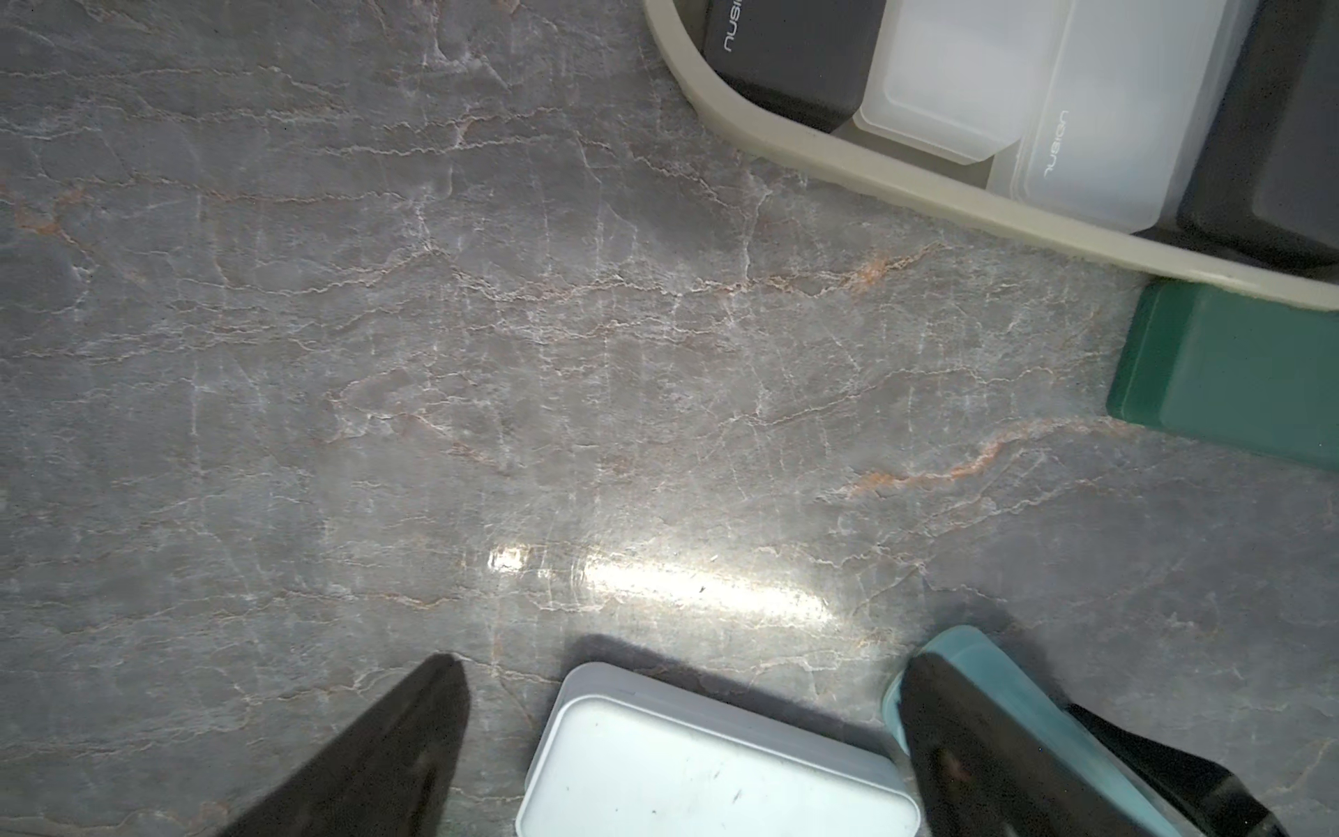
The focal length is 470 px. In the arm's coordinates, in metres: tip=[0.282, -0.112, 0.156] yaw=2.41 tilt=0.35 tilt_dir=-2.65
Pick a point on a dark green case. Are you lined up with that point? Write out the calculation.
Dark green case: pixel (1229, 364)
Going straight down, the gripper lands at: (640, 476)
Offset right in the image: about 0.282 m
Offset up in the image: about 0.051 m
Image right, in the arm's axes = (cos(yaw), sin(yaw)) = (cos(2.41), sin(2.41)) = (-0.744, 0.668)
Image up, in the arm's axes = (-sin(yaw), cos(yaw)) = (-0.668, -0.744)
Move = offset right * image right + offset up * image up = 0.282 * (-0.744, 0.668) + 0.051 * (-0.668, -0.744) = (-0.244, 0.150) m
Target = tip + move = (0.282, -0.112) + (-0.244, 0.150) = (0.038, 0.038) m
Length of the move = sqrt((-0.244)^2 + 0.150^2) = 0.286 m
Lined up (within 0.02 m)? 0.286 >= 0.02, so no
